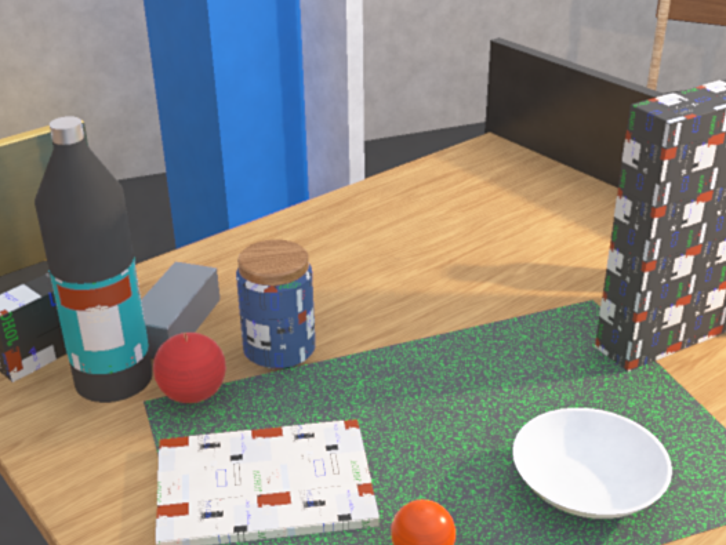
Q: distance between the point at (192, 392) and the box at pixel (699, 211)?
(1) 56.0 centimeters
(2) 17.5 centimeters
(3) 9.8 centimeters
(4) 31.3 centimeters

1

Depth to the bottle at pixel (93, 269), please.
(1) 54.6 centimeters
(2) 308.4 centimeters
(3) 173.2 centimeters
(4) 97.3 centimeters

4

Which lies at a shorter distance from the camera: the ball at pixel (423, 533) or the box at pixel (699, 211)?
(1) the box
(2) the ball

2

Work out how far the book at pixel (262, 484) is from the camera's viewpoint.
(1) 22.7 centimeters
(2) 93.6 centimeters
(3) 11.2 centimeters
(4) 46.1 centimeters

2

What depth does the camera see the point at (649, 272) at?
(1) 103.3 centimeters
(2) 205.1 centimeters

1

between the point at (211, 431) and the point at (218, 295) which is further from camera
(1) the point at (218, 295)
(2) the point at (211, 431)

1

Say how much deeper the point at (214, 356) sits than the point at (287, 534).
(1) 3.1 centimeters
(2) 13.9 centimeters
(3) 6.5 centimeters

2

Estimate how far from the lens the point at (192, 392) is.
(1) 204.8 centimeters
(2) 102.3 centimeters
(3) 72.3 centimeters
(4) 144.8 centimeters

2

